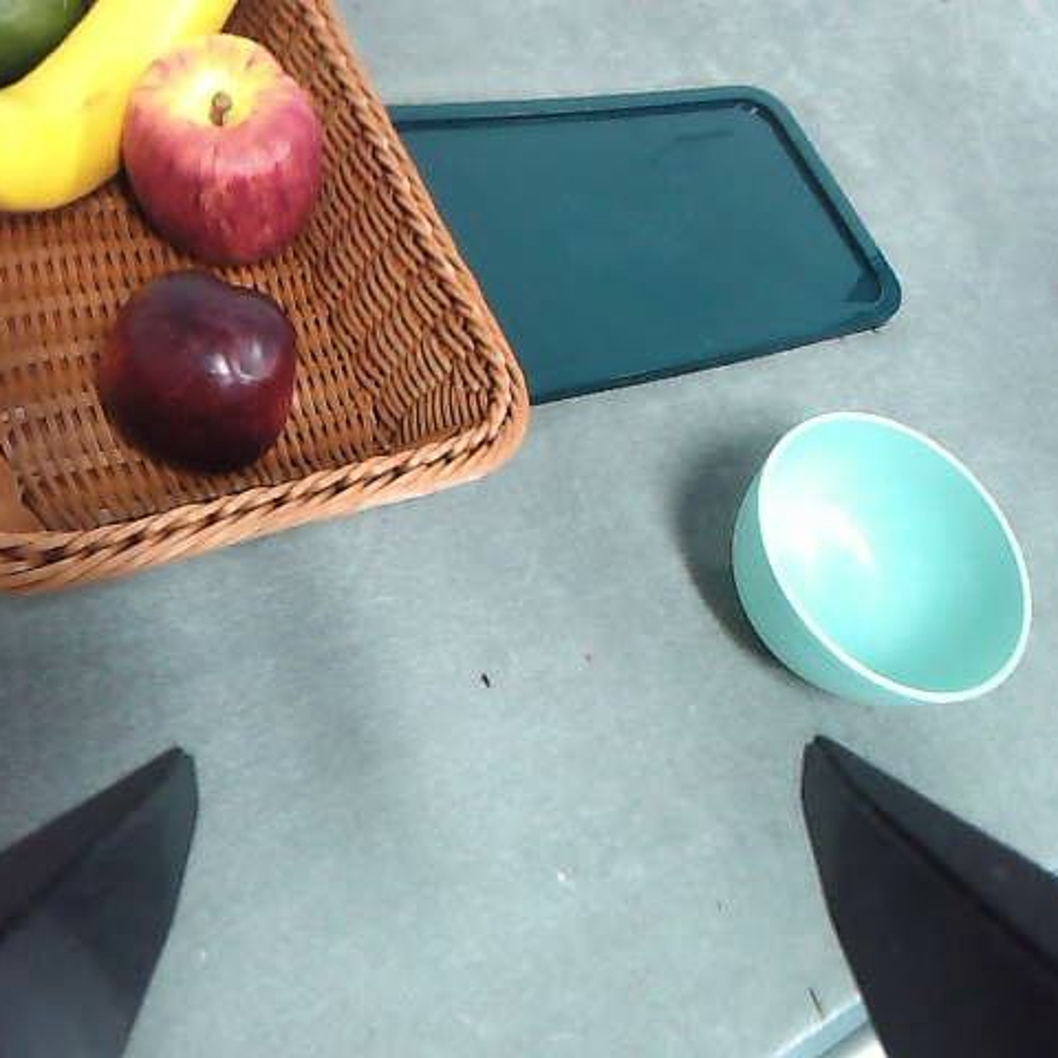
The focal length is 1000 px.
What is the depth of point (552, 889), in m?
0.339
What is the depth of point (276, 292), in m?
0.396
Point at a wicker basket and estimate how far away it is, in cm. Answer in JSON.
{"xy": [424, 309], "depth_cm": 36.9}
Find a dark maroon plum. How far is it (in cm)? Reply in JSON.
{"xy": [197, 366], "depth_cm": 30.7}
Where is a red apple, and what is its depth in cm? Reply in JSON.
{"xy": [225, 148], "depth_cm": 33.8}
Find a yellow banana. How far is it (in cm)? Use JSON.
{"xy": [58, 113], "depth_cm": 33.9}
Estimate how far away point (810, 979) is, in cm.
35.5
